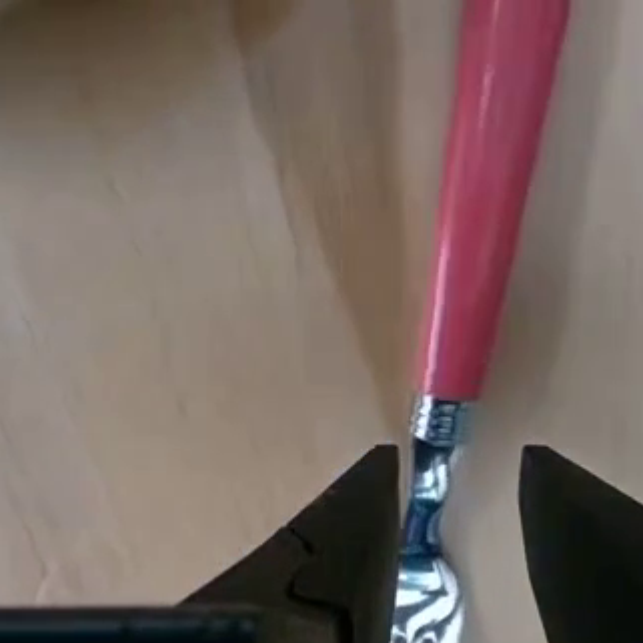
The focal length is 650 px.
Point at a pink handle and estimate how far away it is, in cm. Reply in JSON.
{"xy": [511, 33], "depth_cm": 10.7}
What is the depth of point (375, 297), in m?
0.13
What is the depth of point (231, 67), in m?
0.11
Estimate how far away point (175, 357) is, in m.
0.13
